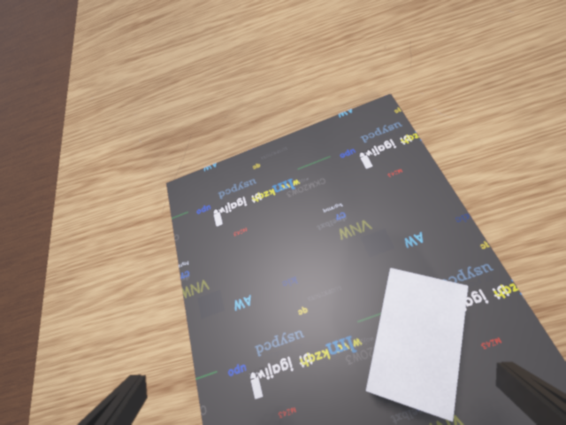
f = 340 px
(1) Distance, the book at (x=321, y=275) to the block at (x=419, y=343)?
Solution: Roughly 6.2 cm in a straight line.
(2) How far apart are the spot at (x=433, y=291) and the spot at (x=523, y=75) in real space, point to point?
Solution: Around 18.1 cm.
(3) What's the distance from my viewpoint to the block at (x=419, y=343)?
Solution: The depth is 13.3 cm.
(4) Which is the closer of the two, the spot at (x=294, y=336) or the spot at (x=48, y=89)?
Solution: Closer: the spot at (x=294, y=336)
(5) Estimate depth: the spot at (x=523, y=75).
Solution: It's 22.6 cm away.
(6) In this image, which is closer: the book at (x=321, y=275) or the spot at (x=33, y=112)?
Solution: Closer: the book at (x=321, y=275)
